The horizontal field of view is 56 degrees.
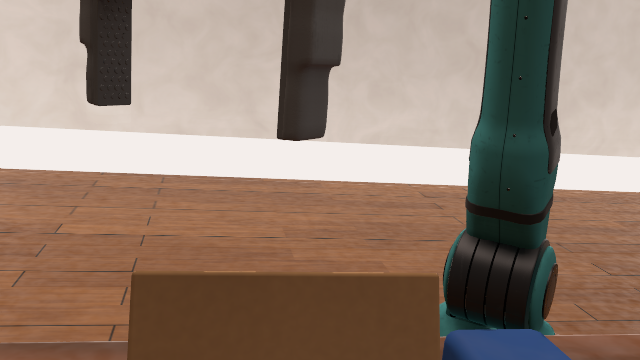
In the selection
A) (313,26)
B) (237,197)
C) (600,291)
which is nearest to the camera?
(313,26)

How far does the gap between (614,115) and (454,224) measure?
4290mm

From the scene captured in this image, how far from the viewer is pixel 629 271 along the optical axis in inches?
116.14

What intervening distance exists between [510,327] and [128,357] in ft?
2.268

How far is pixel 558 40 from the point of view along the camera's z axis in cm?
72.9

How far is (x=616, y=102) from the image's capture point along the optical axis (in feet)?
22.340

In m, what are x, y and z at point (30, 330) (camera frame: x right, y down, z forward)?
(-0.921, 0.479, 1.917)

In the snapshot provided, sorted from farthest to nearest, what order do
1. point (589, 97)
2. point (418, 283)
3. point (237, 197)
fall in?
point (589, 97) → point (237, 197) → point (418, 283)

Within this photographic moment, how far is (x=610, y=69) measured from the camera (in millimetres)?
6705

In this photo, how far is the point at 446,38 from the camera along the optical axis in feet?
20.646

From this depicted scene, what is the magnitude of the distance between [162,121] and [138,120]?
229 mm

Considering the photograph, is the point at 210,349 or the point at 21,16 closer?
the point at 210,349

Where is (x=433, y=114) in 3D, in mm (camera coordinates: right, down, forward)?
(1216, -702, 6454)

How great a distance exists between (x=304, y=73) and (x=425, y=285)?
10.7cm

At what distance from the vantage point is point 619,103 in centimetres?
681.9

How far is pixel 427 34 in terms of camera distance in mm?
6248

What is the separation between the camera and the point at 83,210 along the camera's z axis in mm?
3236

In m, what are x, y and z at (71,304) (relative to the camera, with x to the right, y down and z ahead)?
(-0.875, 0.438, 2.120)

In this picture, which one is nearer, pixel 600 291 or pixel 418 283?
pixel 418 283

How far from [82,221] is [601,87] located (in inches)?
229.73

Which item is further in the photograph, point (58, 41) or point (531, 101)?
point (58, 41)

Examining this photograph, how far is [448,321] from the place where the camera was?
881mm

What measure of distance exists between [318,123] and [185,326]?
0.096 m
